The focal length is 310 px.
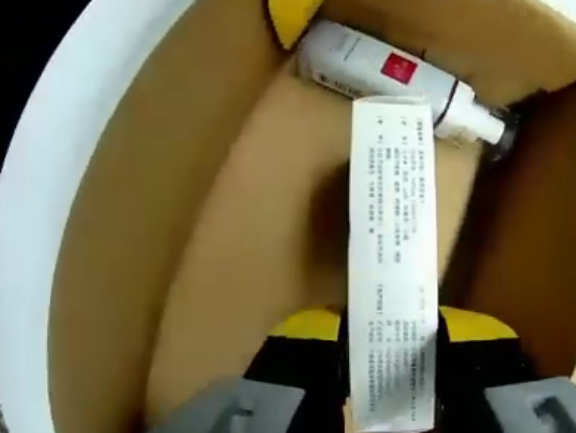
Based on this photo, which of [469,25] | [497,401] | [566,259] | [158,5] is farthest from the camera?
[158,5]

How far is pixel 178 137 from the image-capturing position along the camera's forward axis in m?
0.118

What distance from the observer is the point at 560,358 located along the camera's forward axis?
6.0 centimetres

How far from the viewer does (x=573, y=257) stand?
0.228ft

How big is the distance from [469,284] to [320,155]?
0.336 feet

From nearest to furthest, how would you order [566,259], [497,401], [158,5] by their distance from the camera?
[497,401] → [566,259] → [158,5]

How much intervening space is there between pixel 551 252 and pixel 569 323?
3.1cm

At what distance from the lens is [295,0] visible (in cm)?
10.3

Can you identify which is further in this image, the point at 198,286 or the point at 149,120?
the point at 198,286

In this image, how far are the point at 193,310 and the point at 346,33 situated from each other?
16.5 centimetres

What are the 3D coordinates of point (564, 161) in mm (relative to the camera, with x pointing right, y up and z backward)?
(109, 19, -86)

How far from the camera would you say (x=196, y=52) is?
0.098m

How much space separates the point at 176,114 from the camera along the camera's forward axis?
108 mm

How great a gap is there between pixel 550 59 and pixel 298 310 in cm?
16.7

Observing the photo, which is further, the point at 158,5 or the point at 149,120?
the point at 158,5

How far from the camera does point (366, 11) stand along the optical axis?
118 mm

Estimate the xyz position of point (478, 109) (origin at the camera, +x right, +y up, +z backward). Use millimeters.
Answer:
(93, 52, -126)

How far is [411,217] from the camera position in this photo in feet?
0.292

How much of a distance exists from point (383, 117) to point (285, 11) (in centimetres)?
6.7

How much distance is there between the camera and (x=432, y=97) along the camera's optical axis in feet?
0.413

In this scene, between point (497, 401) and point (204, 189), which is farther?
point (204, 189)

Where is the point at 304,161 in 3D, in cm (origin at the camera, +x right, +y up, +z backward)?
(0.8, 2.9, -16.0)

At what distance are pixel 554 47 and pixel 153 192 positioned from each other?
0.175 m
